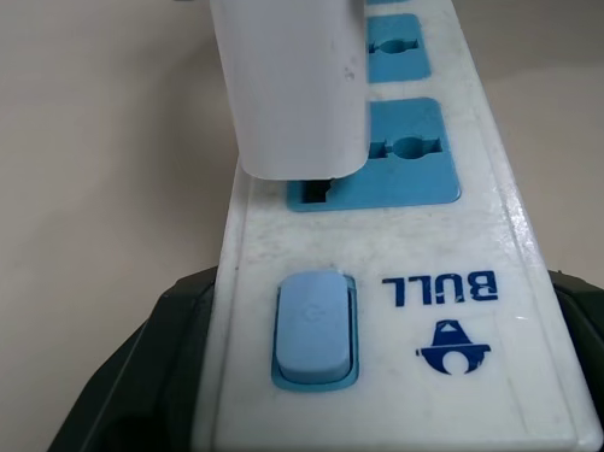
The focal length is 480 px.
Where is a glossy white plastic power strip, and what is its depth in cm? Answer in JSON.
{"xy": [417, 433], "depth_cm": 6.2}
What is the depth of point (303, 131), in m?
0.070
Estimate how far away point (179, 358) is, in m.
0.067
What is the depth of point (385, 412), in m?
0.064
